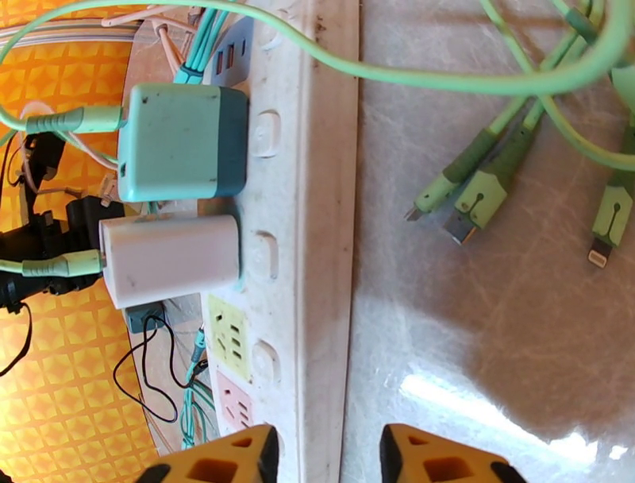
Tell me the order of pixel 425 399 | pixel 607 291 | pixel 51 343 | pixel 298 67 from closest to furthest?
pixel 607 291
pixel 298 67
pixel 425 399
pixel 51 343

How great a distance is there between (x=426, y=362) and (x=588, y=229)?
0.071m

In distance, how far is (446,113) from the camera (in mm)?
93

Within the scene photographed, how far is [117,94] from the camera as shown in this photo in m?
0.446

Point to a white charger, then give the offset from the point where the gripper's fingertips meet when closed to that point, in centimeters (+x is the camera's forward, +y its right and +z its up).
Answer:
(170,258), offset (1.6, -5.6, 4.9)

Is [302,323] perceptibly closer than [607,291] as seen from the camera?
No

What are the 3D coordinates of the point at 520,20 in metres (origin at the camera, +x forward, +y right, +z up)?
(0.067, 0.059, 0.073)

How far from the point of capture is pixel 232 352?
14.3 centimetres

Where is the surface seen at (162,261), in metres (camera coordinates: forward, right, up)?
(0.104, -0.056, -0.001)

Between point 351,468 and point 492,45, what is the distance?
0.628ft

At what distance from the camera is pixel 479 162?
86 millimetres

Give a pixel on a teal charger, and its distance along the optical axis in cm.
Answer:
(182, 142), 9.6 cm

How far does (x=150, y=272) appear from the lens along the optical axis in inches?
3.99

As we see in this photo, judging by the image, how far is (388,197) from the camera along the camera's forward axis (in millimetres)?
114

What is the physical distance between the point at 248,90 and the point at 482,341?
12.0 cm

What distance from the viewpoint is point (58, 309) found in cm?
44.0

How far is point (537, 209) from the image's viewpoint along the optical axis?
0.079 meters

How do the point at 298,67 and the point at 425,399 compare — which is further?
the point at 425,399

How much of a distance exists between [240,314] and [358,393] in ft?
0.199
